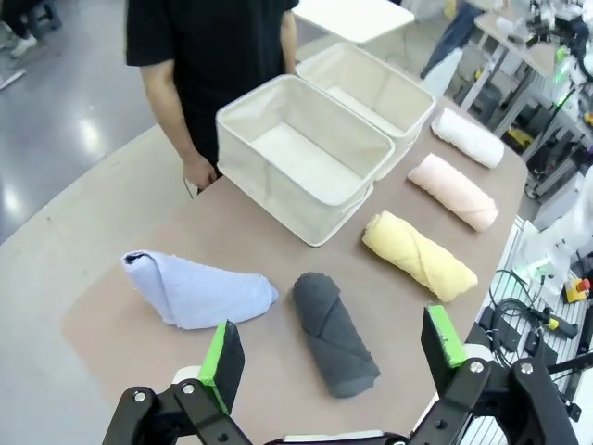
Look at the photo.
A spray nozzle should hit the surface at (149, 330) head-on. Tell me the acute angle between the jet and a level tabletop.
Around 90°.
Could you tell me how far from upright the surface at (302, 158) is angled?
Around 89°.
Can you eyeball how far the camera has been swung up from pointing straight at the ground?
Around 30°.
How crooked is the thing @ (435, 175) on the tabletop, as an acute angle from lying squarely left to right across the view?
Around 39°.
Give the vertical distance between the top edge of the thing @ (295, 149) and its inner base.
Around 13.4 centimetres.
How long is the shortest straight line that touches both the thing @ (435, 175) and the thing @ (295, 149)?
Around 8.8 centimetres.
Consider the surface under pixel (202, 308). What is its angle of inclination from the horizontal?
Around 72°.
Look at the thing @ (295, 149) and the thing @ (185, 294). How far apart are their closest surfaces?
Around 11.1 centimetres.
